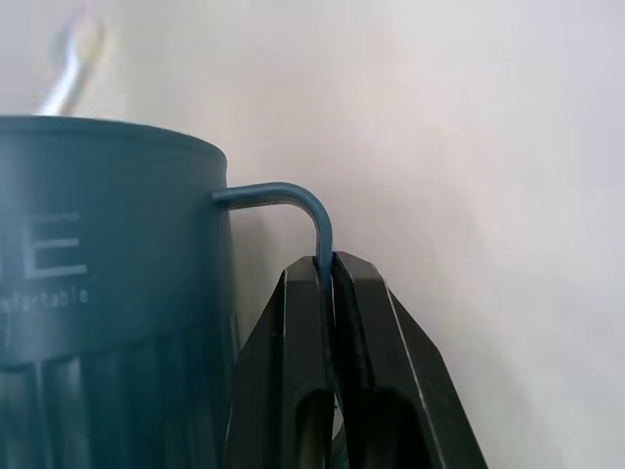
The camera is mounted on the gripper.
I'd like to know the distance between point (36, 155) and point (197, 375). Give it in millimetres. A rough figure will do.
Approx. 52 mm

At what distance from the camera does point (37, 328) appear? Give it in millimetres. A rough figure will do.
Approx. 67 mm

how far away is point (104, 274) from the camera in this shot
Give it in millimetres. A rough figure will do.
Approx. 72 mm

